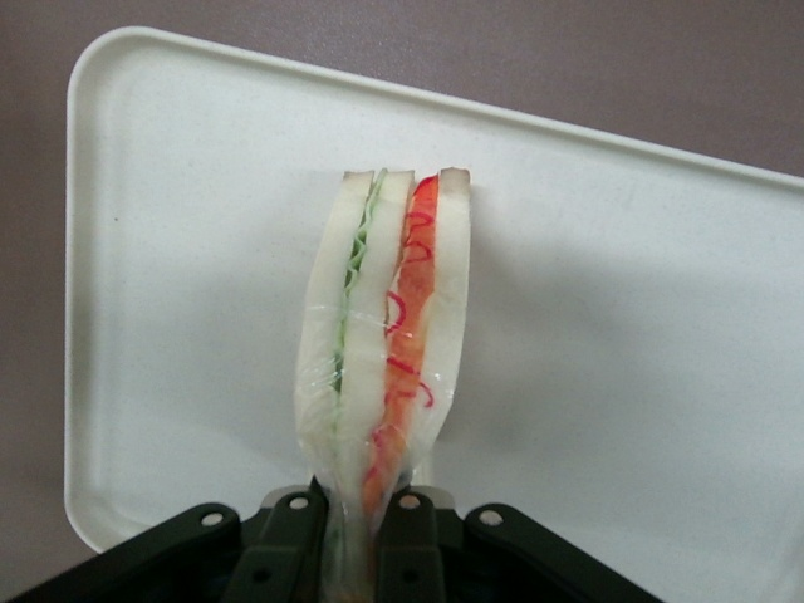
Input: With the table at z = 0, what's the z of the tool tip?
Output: 72 mm
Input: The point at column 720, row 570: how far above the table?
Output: 0 mm
